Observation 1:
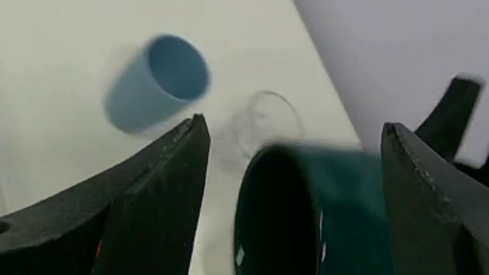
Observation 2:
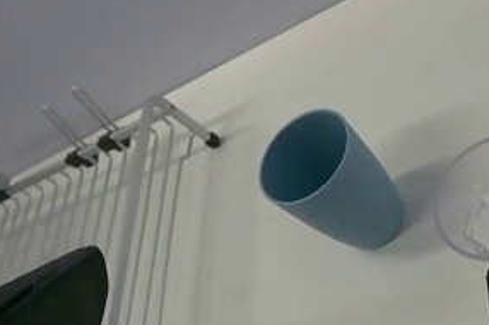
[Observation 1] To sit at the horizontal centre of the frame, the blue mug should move right.
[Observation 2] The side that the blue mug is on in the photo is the right.
